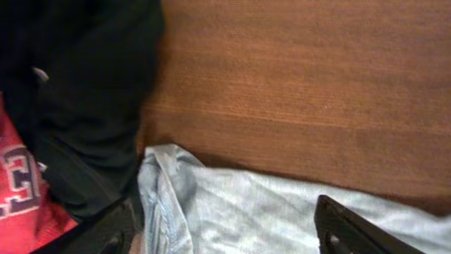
1. Down or up in the picture: which way must the cloth @ (220, 210) go to end up at the black garment @ (89, 39)?
Up
2. For the black garment @ (89, 39) to end up at the cloth @ (220, 210), does it shift right or left?
Right
